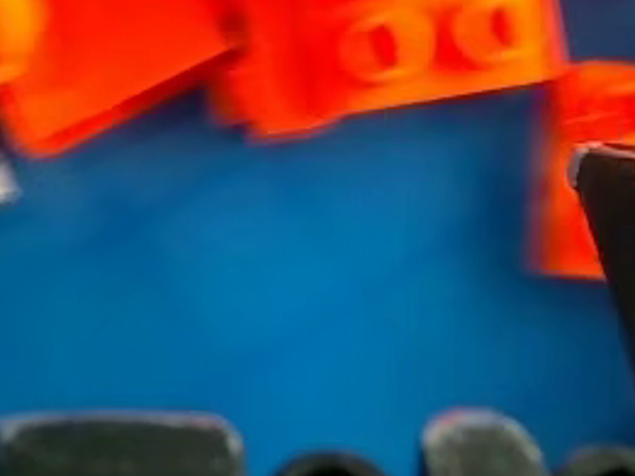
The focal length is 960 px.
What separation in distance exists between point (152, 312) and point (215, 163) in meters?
0.023

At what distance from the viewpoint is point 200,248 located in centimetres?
13.7

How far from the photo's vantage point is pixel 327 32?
4.93 inches

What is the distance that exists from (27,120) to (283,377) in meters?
0.051

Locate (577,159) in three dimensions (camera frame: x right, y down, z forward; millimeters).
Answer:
(28, -9, 108)

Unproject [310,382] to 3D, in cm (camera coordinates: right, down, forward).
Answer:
(-0.1, 2.0, 13.9)

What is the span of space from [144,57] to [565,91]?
6.0cm

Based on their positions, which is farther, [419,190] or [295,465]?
[419,190]

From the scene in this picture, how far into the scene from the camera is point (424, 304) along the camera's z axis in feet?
0.465

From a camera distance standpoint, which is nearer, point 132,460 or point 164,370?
point 132,460

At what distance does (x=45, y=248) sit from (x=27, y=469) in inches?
3.40

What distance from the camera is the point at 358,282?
140 millimetres

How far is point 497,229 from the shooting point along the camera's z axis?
0.475 feet

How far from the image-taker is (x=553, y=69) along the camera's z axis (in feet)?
0.471

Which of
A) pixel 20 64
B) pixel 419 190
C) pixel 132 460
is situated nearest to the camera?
pixel 132 460

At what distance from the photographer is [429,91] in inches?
4.98

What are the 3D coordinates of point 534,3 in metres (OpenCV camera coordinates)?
(0.028, -0.031, 0.126)

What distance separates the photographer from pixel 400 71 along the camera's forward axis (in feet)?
0.404

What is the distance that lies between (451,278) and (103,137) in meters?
0.054

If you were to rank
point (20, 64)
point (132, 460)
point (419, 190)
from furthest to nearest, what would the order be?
point (419, 190)
point (20, 64)
point (132, 460)

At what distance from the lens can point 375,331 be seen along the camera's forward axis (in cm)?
14.0
